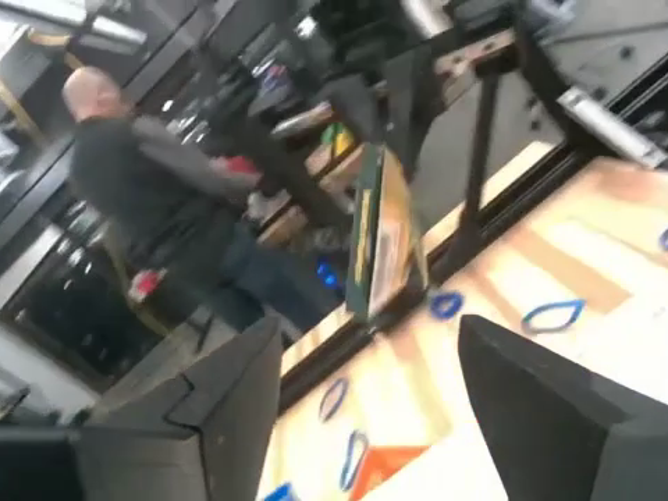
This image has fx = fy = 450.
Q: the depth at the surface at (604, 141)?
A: 24.0 in
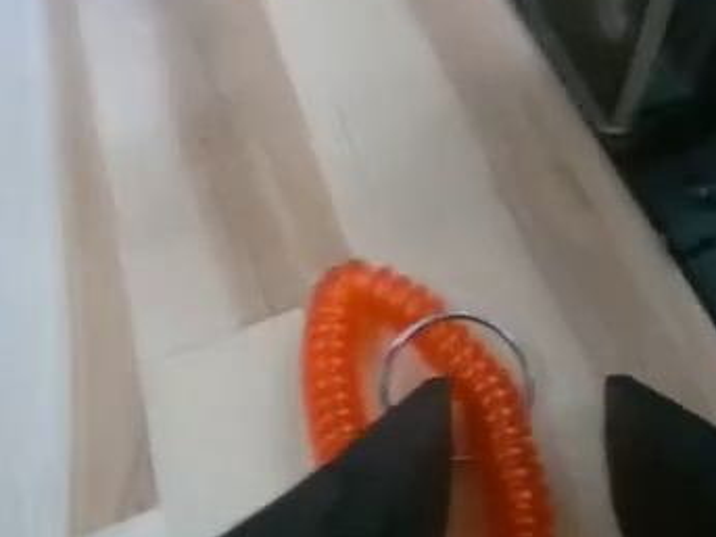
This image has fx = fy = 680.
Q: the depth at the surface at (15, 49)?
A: 7.0 in
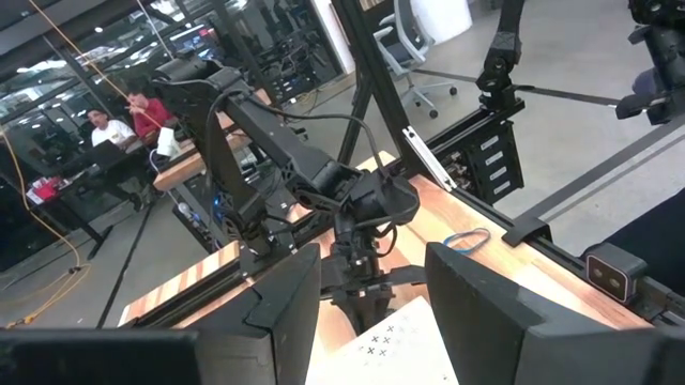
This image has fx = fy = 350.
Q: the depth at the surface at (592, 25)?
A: 122.9 in
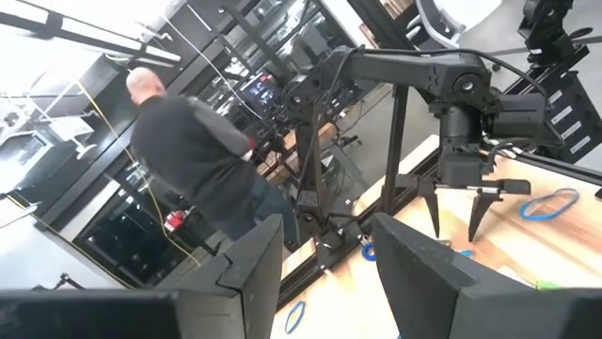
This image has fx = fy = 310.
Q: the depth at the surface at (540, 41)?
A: 24.3 in
